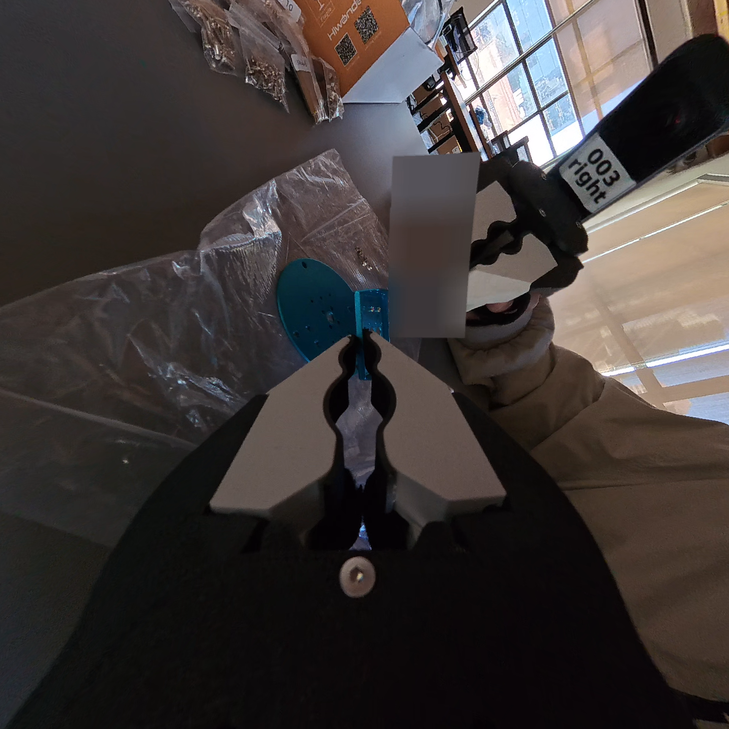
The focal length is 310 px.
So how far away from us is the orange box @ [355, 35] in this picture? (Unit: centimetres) 27.2 centimetres
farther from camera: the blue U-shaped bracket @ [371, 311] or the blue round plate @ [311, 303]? The blue round plate
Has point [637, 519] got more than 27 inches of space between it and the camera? No
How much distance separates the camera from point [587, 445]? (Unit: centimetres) 38.1 centimetres
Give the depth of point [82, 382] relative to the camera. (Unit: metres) 0.081 metres
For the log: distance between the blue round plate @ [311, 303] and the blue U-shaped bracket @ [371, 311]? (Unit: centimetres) 5.1 centimetres
